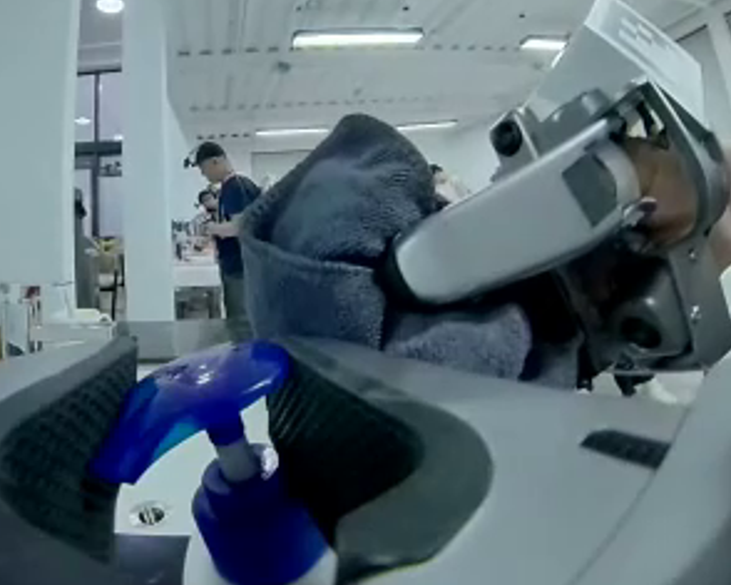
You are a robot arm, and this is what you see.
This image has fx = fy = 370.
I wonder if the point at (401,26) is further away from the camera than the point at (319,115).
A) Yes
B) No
B
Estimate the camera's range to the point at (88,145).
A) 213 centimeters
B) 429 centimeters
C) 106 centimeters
B
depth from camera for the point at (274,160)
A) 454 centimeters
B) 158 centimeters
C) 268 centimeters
A
